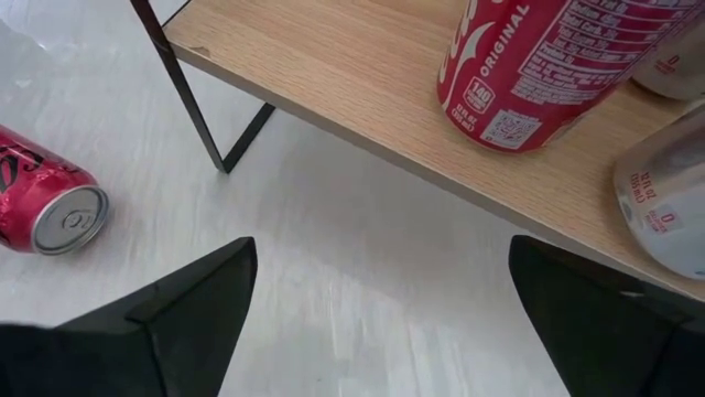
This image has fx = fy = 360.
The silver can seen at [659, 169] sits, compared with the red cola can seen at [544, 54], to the right in the photo.
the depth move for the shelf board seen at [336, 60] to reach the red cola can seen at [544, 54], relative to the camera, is closer
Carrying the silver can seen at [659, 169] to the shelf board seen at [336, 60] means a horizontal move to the left in the frame.
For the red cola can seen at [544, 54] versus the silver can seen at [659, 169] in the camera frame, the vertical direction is up.
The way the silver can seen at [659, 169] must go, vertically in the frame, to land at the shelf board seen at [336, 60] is up.
